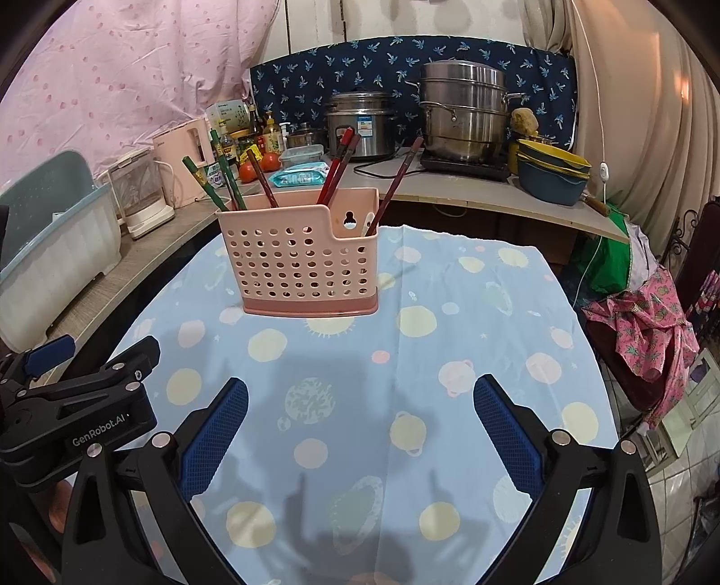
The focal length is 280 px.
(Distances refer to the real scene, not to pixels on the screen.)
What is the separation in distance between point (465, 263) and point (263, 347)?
1.077 ft

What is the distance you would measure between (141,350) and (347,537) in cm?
19.9

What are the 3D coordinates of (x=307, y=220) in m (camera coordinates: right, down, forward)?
(-0.056, -0.084, 0.275)

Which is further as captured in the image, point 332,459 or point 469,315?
point 469,315

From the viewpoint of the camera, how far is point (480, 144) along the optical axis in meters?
0.68

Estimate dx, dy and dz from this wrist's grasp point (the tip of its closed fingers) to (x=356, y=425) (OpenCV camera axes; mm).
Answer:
(-6, 77, 111)

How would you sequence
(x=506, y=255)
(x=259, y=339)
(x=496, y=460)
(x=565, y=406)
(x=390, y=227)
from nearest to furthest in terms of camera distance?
1. (x=496, y=460)
2. (x=565, y=406)
3. (x=259, y=339)
4. (x=506, y=255)
5. (x=390, y=227)

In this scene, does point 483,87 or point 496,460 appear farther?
point 483,87

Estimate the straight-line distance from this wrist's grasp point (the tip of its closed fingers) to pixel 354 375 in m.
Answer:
0.16

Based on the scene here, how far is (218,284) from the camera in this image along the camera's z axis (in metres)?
0.41

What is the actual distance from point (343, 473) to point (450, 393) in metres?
0.13

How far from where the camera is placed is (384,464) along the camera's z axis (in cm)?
21.1

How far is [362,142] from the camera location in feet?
2.74

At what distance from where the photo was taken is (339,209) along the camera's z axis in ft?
1.08

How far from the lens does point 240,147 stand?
92.6 cm

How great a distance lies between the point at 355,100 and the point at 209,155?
0.50 metres

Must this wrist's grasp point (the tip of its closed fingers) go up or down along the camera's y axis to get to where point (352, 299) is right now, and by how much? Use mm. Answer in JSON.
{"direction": "up", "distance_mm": 40}

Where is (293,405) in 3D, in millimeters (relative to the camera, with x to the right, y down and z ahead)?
(-68, 102, 257)

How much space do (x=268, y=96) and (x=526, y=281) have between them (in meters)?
1.35

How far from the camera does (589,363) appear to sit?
0.26m

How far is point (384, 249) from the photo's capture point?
47.1cm

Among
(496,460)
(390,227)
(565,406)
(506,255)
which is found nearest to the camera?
(496,460)

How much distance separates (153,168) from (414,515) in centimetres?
88.9

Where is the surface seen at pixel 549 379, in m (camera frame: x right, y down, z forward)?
(0.213, 0.087, 0.256)

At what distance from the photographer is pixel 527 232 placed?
68.1 cm

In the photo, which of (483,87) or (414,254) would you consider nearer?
(414,254)

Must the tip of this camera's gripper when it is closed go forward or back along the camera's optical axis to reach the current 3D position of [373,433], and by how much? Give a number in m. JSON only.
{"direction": "forward", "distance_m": 0.105}
